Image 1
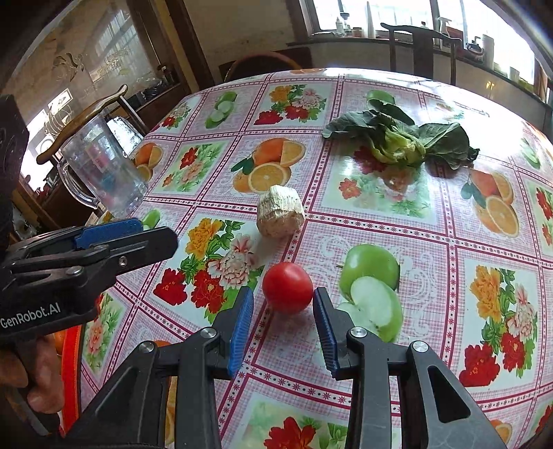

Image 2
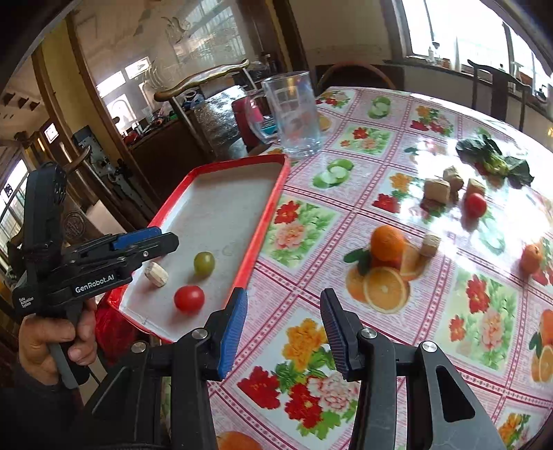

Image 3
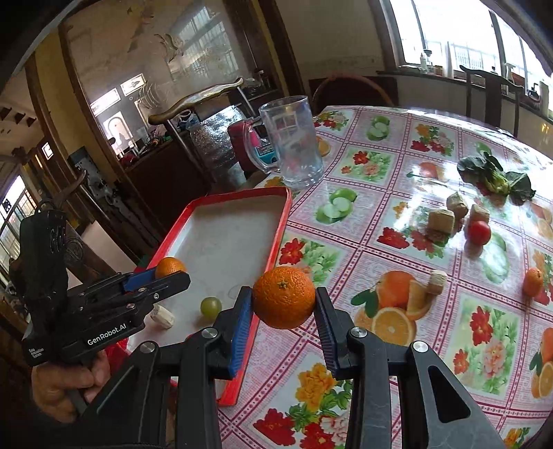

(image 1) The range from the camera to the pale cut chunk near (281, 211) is 14 cm.
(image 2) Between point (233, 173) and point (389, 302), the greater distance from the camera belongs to point (233, 173).
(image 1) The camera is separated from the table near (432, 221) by 14 cm.
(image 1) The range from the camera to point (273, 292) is 11 cm.
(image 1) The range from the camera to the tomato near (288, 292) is 11 cm.
